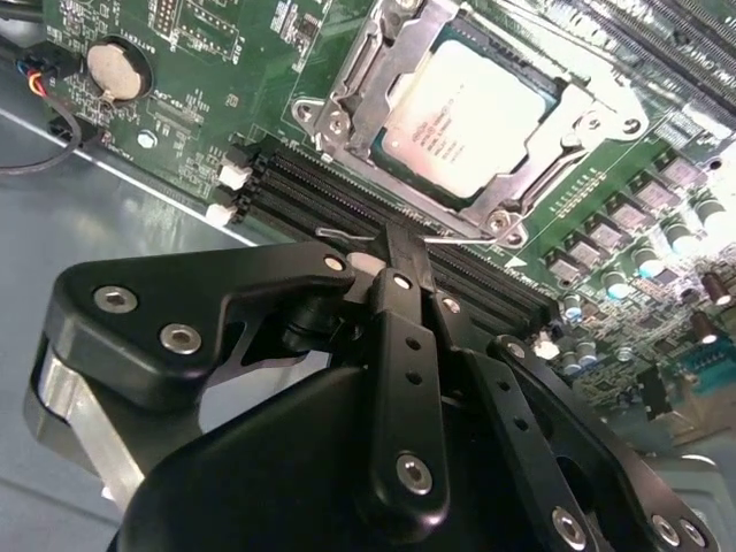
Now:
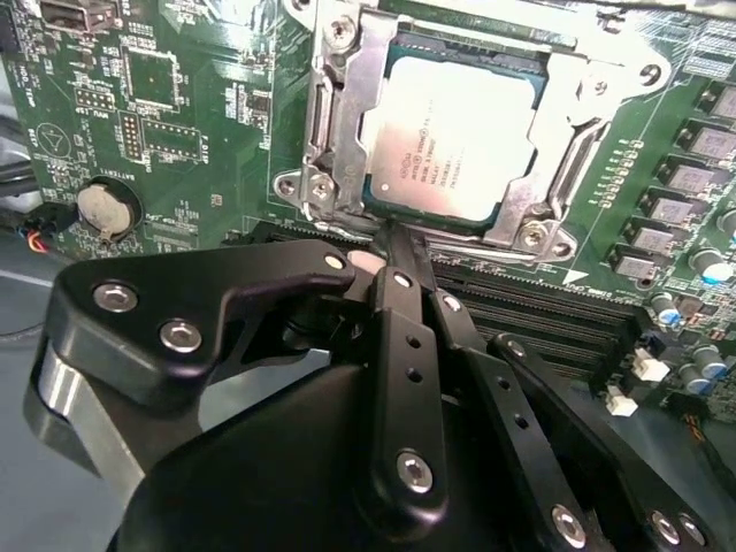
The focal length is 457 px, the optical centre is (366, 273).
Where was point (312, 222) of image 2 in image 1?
[318, 152]
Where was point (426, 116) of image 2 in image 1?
[451, 96]
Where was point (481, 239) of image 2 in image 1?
[456, 213]
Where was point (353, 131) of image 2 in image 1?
[385, 87]
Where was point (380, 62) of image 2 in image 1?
[430, 37]
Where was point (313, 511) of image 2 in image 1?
on the gripper
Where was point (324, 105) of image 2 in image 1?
[369, 54]
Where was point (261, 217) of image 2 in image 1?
[270, 131]
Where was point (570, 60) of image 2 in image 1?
[581, 94]
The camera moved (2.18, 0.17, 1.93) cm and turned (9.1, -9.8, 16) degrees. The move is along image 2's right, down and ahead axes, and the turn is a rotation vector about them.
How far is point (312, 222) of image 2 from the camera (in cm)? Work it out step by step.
Same point in image 1: (318, 152)
Lens distortion: small
Corrected for the turn = (318, 152) rotated by (-9.1, 9.8, -16) degrees = (375, 234)
Shift in x = 375 − 312 = 63 px
Pixels from centre = 375 − 366 = 9 px
Depth = (focal length × move right − pixels from centre × move ahead) / shift = (457 × 2.18 − 9 × 1.93) / 63 = (996.26 − 17.37) / 63 = 978.89 / 63 = 15.5 cm
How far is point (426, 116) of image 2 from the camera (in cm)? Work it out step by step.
Same point in image 1: (451, 96)
Lens distortion: small
Corrected for the turn = (451, 96) rotated by (-9.1, 9.8, -16) degrees = (485, 143)
Shift in x = 485 − 426 = 59 px
Pixels from centre = 485 − 366 = 119 px
Depth = (focal length × move right − pixels from centre × move ahead) / shift = (457 × 2.18 − 119 × 1.93) / 59 = (996.26 − 229.67) / 59 = 766.59 / 59 = 13.0 cm
